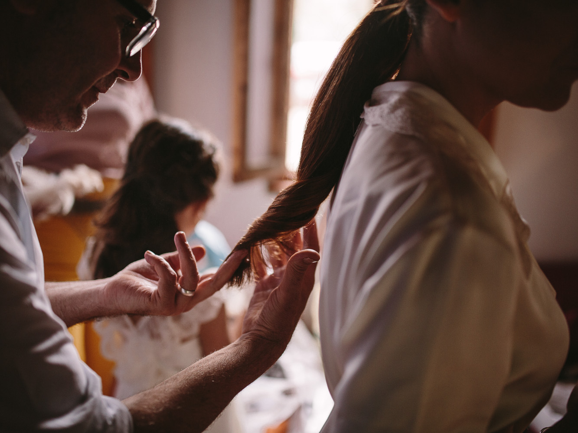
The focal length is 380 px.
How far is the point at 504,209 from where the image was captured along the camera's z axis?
0.48 metres

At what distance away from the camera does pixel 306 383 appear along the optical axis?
1886mm

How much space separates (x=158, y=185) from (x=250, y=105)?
1.69m

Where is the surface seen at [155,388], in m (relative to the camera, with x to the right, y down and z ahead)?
(-0.22, 0.29, 0.64)

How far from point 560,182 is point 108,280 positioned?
45.5 inches

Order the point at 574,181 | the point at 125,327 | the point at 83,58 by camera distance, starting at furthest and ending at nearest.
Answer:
1. the point at 125,327
2. the point at 574,181
3. the point at 83,58

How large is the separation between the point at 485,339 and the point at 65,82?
67cm

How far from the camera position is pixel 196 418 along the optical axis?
0.61 m

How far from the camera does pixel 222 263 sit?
2.57ft

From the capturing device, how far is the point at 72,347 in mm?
518

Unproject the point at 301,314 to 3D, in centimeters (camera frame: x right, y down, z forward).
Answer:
(2, 19, 76)

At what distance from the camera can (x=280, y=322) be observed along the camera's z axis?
2.42 feet

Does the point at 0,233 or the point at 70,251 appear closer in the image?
the point at 0,233

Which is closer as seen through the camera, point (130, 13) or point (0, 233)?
point (0, 233)

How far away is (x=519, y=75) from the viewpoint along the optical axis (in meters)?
0.47

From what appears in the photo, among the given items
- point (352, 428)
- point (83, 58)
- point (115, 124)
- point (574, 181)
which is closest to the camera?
point (352, 428)

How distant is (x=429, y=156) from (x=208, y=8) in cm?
251

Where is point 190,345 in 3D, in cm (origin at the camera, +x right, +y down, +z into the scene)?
(-32, 42, 123)

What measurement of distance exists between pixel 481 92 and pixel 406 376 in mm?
386

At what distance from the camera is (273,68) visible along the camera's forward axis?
266 cm

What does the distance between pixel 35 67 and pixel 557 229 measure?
1.25 meters

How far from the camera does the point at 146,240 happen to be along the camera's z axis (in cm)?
99

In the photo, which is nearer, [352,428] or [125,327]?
[352,428]
